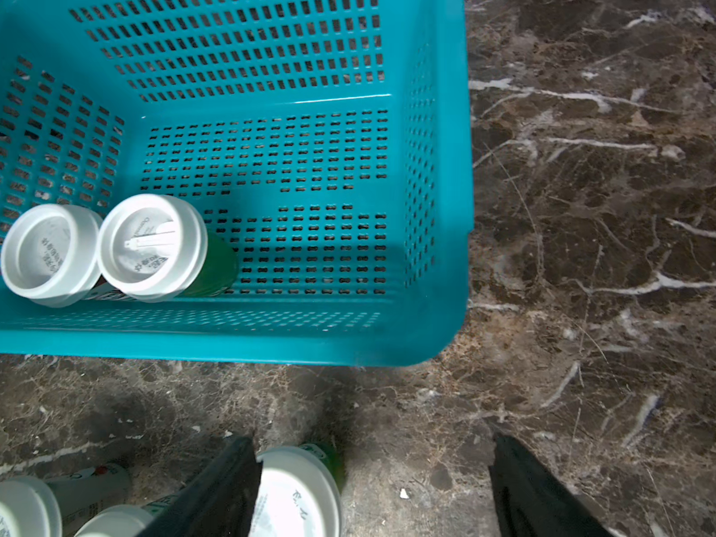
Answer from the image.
distance camera to pixel (311, 126) ... 299 millimeters
distance camera to pixel (568, 249) ... 237 millimeters
distance camera to pixel (233, 316) ... 228 millimeters
